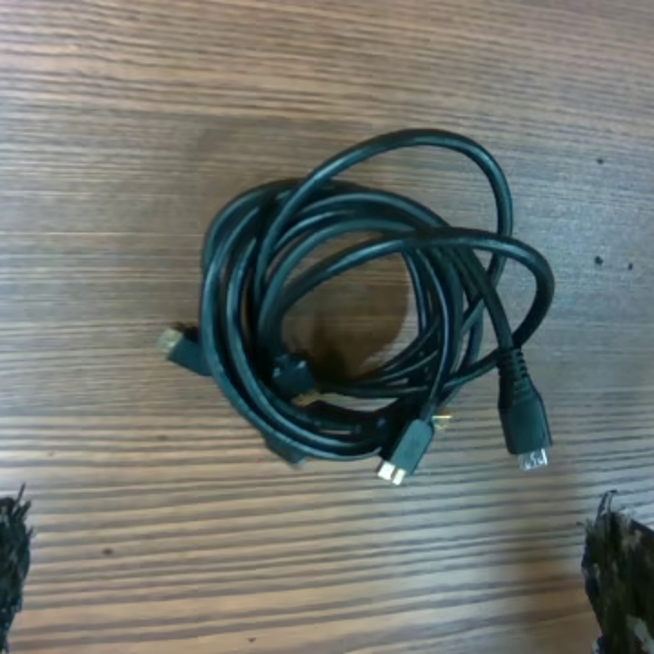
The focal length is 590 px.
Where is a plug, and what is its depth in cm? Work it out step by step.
Position in the image: (522, 406)
Opposite edges: (507, 353), (535, 467)
Apparent size = sqrt((535 - 507)^2 + (467 - 353)^2) = 117 px
True size ≈ 4.3 cm
Depth = focal length * true size / apparent size = 590 * 4.3 / 117 = 21.7 cm
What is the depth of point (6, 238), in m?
0.216
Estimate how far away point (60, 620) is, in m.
0.265
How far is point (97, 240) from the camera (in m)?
0.224
